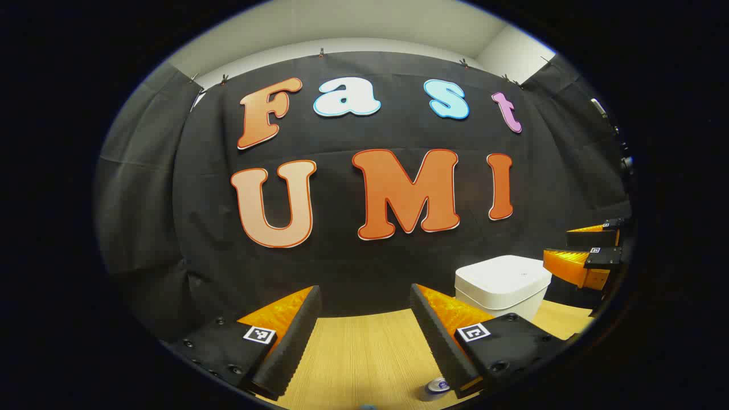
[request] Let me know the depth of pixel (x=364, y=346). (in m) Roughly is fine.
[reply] Roughly 0.41 m
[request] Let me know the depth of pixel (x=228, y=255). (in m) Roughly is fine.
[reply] Roughly 0.54 m
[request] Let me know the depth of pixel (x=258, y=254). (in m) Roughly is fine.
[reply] Roughly 0.57 m
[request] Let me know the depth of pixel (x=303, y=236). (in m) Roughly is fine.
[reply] Roughly 0.56 m
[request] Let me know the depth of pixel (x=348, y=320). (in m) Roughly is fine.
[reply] Roughly 0.57 m
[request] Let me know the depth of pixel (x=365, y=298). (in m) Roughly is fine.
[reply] Roughly 0.58 m
